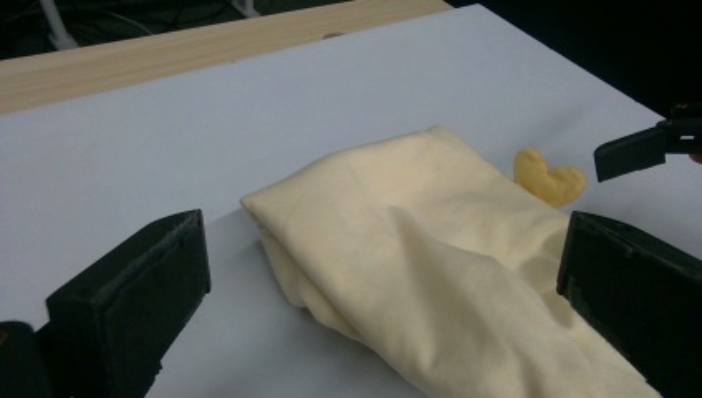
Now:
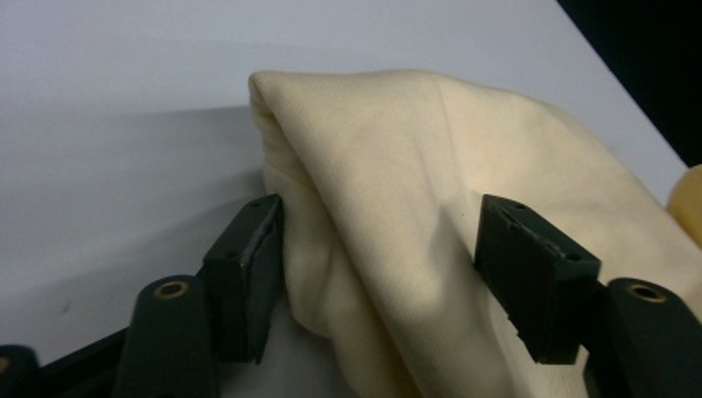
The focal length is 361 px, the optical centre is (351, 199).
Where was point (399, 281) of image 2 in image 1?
[327, 270]
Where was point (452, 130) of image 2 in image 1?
[362, 179]
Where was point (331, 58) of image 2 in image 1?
[296, 151]
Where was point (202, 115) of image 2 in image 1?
[230, 216]
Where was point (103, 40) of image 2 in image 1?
[174, 196]
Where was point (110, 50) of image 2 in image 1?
[178, 200]
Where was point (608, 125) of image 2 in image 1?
[546, 101]
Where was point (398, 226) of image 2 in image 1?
[322, 245]
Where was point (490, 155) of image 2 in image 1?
[396, 182]
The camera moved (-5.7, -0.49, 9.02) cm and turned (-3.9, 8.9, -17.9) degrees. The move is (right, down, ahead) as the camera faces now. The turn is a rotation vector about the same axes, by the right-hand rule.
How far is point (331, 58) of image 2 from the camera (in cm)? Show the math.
Same point in image 1: (296, 151)
Lens distortion: small
Corrected for the turn = (296, 151) rotated by (3.9, -8.9, 17.9) degrees = (259, 100)
Disparity in x = 259 - 331 = -72 px
Pixels from centre = 259 - 351 = -92 px
Depth = (focal length · move right - pixels from centre · move ahead) / disparity = (361 · (-5.7) - (-92) · 9.02) / (-72) = (-2057.7 - (-829.84)) / (-72) = -1227.86 / (-72) = 17.1 cm
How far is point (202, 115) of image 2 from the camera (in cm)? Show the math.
Same point in image 1: (230, 216)
Lens distortion: small
Corrected for the turn = (230, 216) rotated by (3.9, -8.9, 17.9) degrees = (169, 142)
Disparity in x = 169 - 202 = -33 px
Pixels from centre = 169 - 351 = -182 px
Depth = (focal length · move right - pixels from centre · move ahead) / disparity = (361 · (-5.7) - (-182) · 9.02) / (-33) = (-2057.7 - (-1641.64)) / (-33) = -416.06 / (-33) = 12.6 cm
